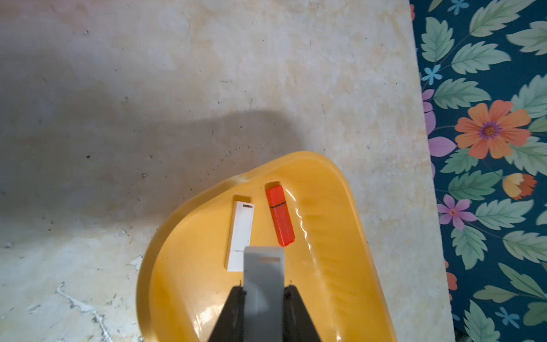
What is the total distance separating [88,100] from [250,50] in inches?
5.75

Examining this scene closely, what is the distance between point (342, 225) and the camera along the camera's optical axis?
0.197 metres

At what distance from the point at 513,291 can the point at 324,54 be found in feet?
1.582

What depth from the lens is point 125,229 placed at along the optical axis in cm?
15.4

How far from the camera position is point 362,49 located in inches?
12.65

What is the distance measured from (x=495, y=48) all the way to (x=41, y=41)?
0.547 meters

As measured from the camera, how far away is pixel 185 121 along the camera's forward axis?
0.182m

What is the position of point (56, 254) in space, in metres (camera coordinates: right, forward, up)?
(-0.141, 0.135, -0.051)

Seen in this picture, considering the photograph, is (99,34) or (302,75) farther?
(302,75)

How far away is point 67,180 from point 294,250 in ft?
0.640

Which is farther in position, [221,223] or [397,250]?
[397,250]

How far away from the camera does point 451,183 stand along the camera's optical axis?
41.9 cm

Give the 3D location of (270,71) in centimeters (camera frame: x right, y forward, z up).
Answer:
(-0.4, 23.1, 9.9)

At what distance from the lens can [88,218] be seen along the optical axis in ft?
0.474

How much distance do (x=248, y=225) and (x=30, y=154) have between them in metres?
0.154

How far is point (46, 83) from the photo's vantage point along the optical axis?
13.9 centimetres

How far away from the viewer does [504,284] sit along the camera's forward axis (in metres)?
0.378

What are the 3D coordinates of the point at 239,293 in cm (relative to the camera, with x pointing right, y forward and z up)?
(-1.4, 8.5, -4.6)

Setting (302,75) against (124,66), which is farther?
(302,75)

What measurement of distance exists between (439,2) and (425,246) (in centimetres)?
39.8

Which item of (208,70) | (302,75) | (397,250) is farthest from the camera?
(397,250)

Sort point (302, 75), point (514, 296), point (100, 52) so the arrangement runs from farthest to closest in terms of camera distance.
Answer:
point (514, 296) → point (302, 75) → point (100, 52)

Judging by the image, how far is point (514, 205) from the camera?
354mm
